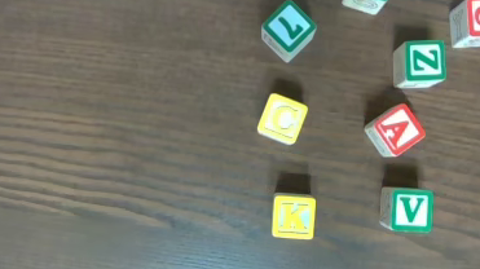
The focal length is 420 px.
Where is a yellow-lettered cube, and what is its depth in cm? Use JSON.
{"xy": [283, 113], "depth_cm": 30.8}
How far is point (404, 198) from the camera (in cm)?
30.7
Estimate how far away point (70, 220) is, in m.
0.338
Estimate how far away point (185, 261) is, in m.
0.337
